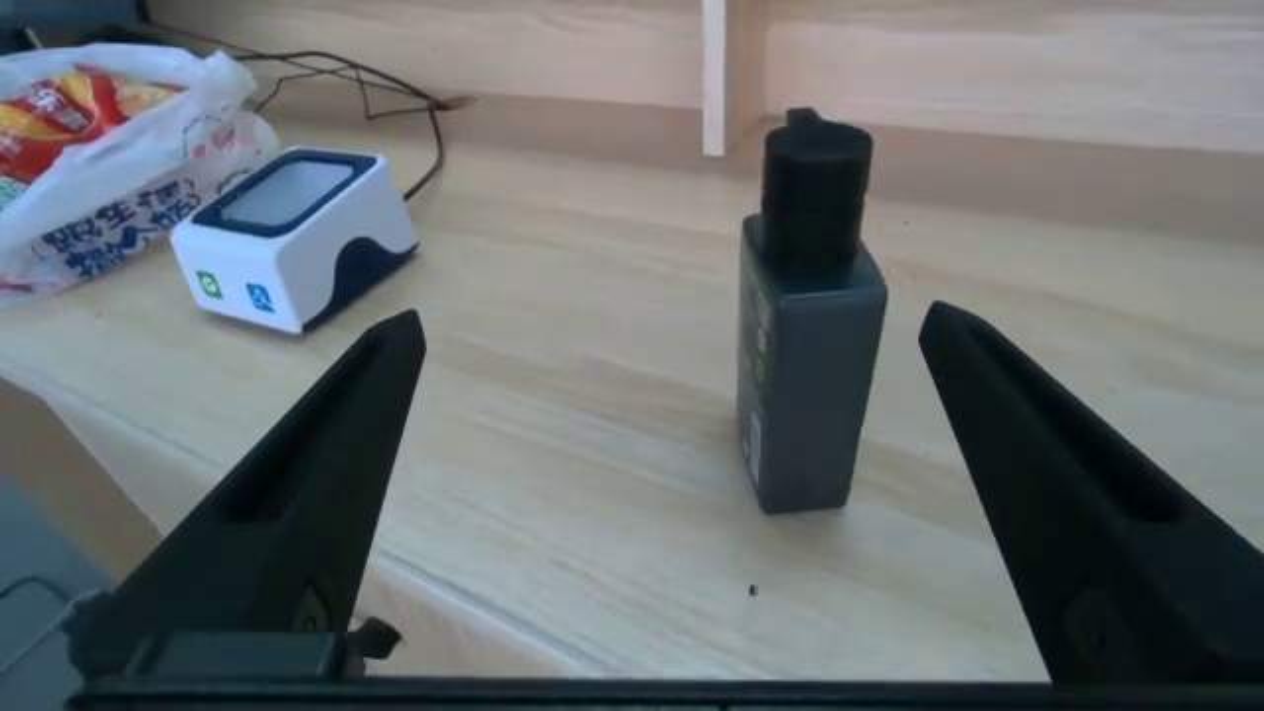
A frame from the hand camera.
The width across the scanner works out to fifteen centimetres.
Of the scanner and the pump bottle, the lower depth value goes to the pump bottle.
